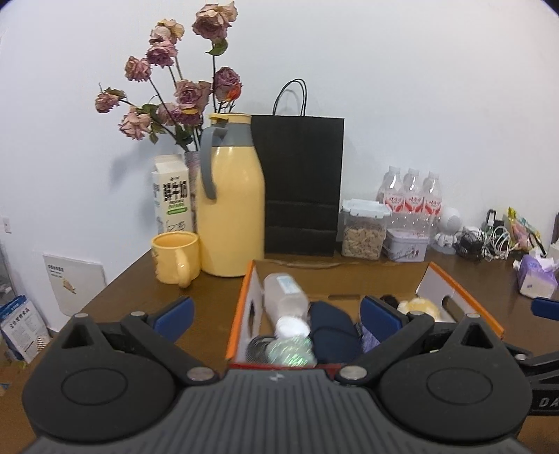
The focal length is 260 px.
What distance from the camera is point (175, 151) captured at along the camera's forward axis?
26.91 inches

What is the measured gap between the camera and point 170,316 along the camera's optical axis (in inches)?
4.32

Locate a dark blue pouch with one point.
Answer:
(332, 328)

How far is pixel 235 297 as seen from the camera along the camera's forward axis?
44.0cm

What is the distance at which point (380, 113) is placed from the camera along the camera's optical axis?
2.017 ft

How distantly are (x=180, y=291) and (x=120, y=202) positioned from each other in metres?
0.500

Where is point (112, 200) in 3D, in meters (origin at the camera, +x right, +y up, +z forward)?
(-0.555, 0.109, 0.745)

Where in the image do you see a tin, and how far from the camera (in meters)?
[407,244], 0.587 meters

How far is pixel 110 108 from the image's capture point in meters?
0.491

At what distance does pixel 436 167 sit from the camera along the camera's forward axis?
2.121 feet

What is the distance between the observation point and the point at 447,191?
2.181ft

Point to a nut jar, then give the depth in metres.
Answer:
[363, 231], 0.585 metres

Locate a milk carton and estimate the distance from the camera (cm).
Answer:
(171, 196), 54.5 cm

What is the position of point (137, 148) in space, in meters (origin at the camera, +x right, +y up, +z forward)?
(-0.431, 0.261, 0.687)

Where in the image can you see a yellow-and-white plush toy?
(418,307)

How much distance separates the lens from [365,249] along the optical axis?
598 mm

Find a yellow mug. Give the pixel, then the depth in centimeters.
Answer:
(176, 258), 42.5 centimeters

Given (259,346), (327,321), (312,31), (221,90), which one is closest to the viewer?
(259,346)

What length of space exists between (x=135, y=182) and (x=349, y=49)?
74.2 cm

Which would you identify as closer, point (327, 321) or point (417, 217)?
point (327, 321)

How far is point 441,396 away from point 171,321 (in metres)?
0.111

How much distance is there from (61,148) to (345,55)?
1019 millimetres

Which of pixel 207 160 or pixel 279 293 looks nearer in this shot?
pixel 279 293
